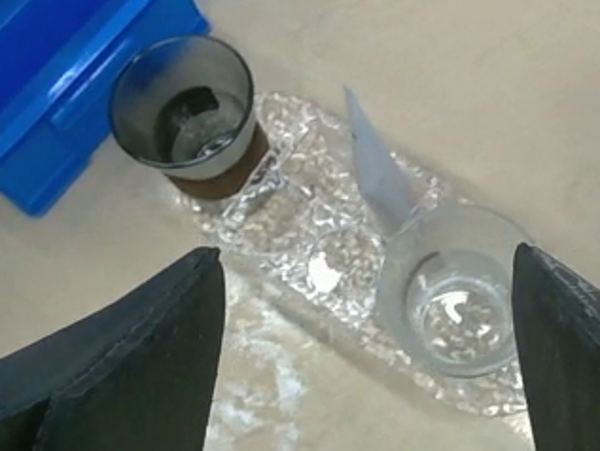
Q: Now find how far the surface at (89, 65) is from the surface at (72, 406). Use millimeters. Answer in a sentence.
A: My estimate is 427 millimetres.
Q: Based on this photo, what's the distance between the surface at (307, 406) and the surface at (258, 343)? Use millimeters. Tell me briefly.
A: Roughly 50 millimetres in a straight line.
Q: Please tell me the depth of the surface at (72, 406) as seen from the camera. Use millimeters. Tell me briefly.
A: Close to 78 millimetres.
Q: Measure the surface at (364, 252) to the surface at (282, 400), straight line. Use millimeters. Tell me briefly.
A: 104 millimetres or so.
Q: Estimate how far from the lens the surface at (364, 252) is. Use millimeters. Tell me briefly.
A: Depth: 480 millimetres.
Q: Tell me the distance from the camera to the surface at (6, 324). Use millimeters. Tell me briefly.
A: Around 517 millimetres.
